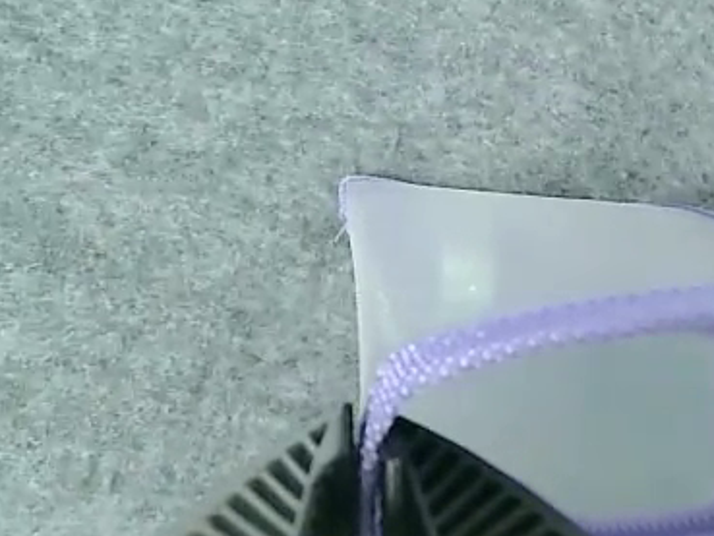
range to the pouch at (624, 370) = 26.3 cm
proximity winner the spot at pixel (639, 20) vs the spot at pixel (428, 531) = the spot at pixel (428, 531)
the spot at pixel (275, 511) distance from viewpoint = 10.7 cm
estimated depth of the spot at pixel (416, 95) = 29.9 cm
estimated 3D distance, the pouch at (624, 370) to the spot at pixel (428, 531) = 17.8 cm
